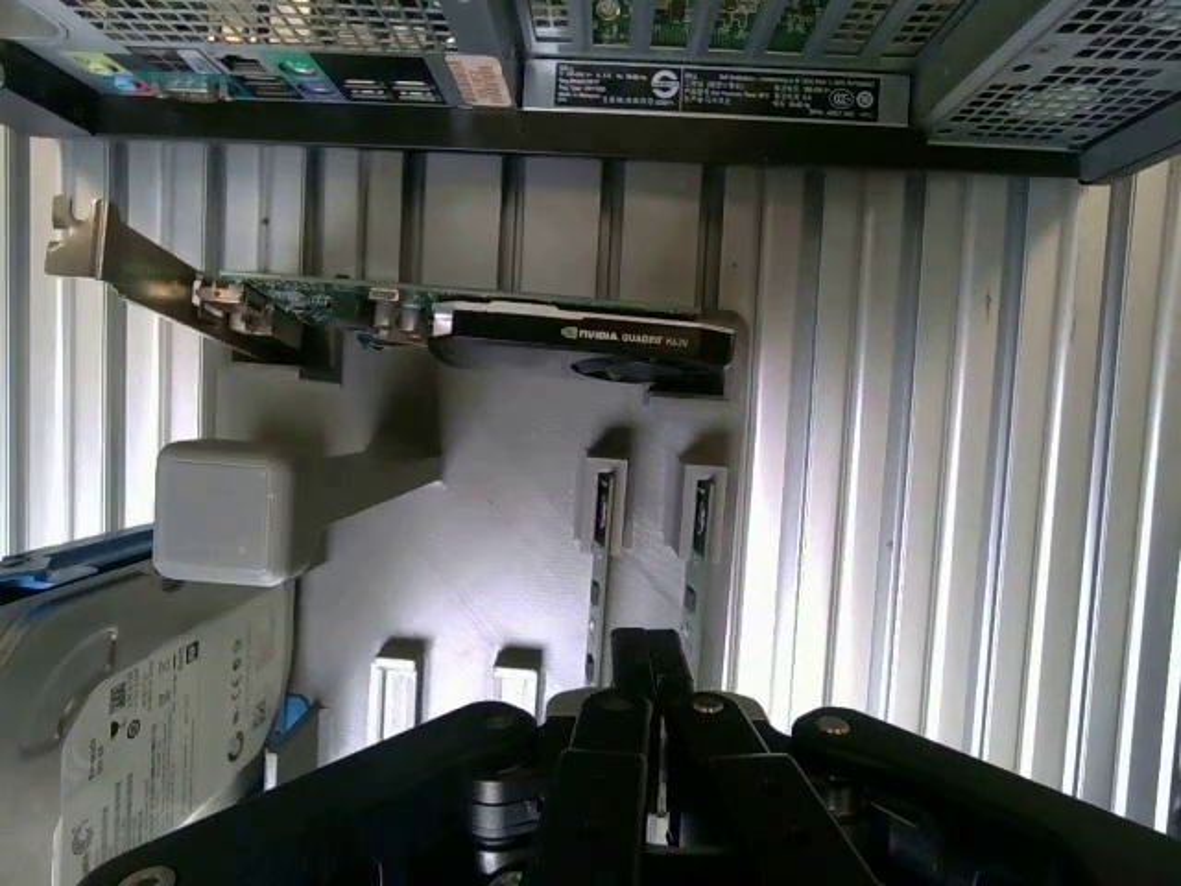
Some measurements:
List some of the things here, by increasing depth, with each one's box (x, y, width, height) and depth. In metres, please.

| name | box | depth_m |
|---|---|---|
| white power adapter | [153, 439, 288, 148] | 0.147 |
| graphics card | [203, 275, 533, 120] | 0.211 |

